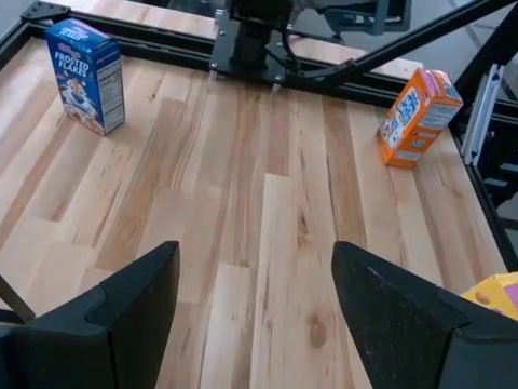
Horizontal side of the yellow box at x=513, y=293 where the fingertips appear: left
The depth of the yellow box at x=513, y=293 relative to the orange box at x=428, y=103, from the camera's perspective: closer.
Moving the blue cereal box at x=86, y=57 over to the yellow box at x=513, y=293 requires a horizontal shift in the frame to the right.
